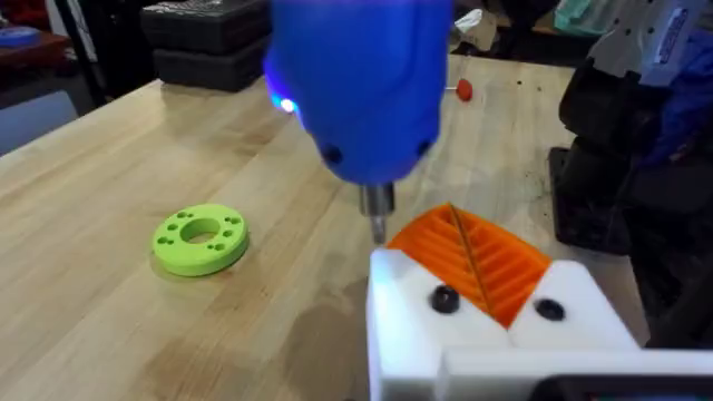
[request] Is it the surface at <292, 37> or the surface at <121, 290> that's closer to the camera? Answer in a sentence.
[reply] The surface at <292, 37> is nearer the lens.
[request] Determine the distance from the surface at <277, 217> to the surface at <104, 84>. Tell me briefly.
[reply] Around 232 centimetres, point to point.
[request] Work out how far the surface at <277, 217> is from the camera's viewpoint. Tell me briefly.
[reply] Approximately 45 centimetres.
